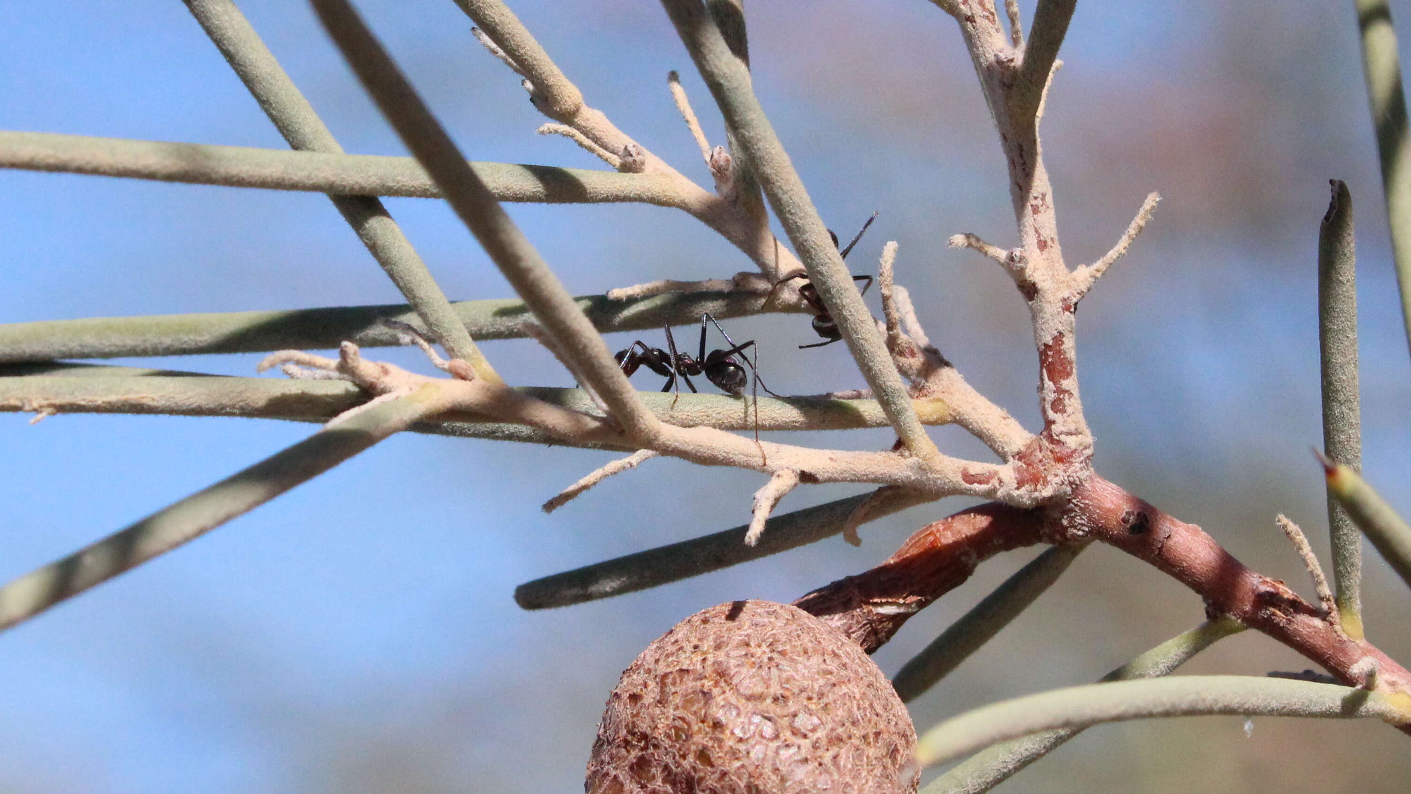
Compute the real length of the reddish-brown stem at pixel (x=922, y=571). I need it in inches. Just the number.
0.6

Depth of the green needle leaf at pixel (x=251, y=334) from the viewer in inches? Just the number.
3.8

